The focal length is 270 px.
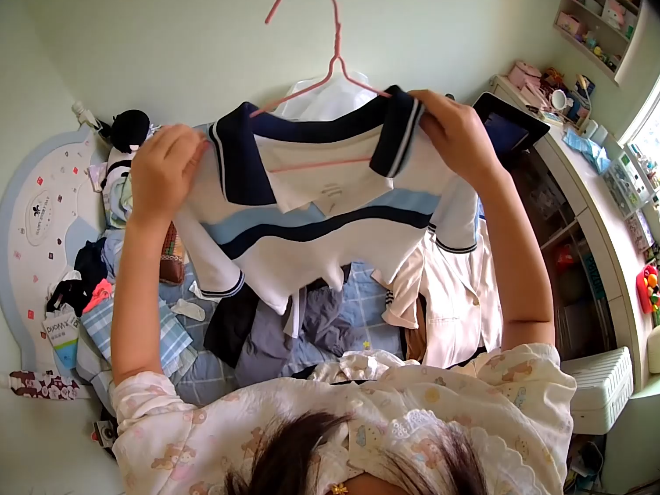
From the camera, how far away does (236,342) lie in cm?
89.5

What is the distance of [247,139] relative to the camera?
24.3 centimetres

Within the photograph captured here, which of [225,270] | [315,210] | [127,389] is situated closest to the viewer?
[127,389]

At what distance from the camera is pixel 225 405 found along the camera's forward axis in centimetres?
26.5

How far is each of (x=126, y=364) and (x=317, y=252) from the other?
0.80 metres

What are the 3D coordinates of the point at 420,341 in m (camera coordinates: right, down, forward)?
(0.332, 0.339, 0.907)

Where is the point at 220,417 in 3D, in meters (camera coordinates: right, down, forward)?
(-0.122, 0.193, 0.244)

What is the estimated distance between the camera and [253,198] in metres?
0.28

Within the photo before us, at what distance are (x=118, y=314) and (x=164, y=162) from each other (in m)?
0.19

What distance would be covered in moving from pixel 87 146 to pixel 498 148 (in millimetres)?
2708

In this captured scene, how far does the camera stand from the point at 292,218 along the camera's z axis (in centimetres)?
40.4

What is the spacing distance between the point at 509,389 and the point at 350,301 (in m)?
0.82

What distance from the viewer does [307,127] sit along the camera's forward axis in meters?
0.33

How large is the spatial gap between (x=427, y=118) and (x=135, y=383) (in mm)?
453

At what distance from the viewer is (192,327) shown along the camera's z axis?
959 mm

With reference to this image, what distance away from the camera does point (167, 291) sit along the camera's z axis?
41.00 inches

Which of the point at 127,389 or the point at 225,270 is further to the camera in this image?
the point at 225,270

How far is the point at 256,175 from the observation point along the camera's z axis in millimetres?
268

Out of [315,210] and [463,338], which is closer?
[315,210]

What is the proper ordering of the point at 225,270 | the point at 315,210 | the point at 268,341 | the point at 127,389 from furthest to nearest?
the point at 268,341 → the point at 225,270 → the point at 315,210 → the point at 127,389

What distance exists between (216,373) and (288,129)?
3.027 feet

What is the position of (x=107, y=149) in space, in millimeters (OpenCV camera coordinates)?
(-1334, -608, 1139)
